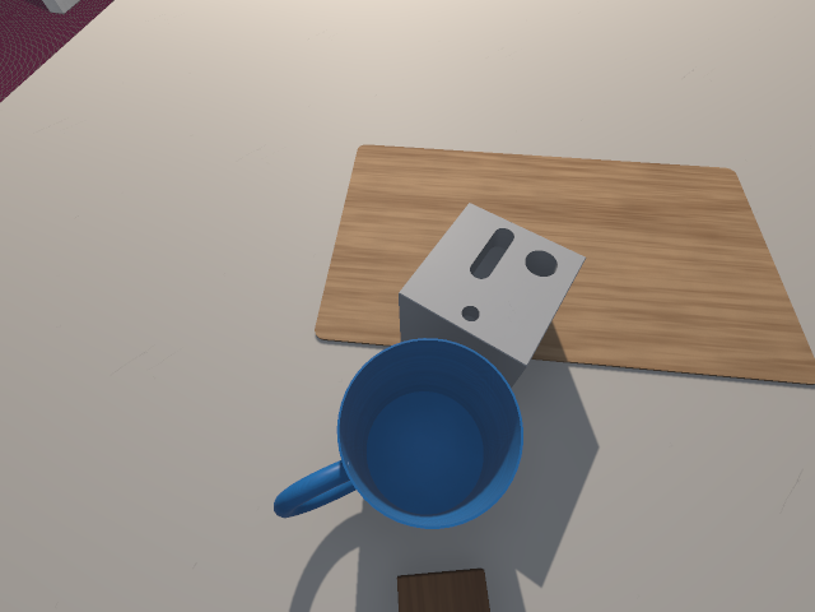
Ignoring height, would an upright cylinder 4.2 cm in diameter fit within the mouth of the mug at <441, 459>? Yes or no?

yes

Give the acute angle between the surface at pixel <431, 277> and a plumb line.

90 degrees

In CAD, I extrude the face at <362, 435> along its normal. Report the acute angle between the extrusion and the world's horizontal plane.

8 degrees

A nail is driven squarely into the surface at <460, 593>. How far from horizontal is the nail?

90 degrees

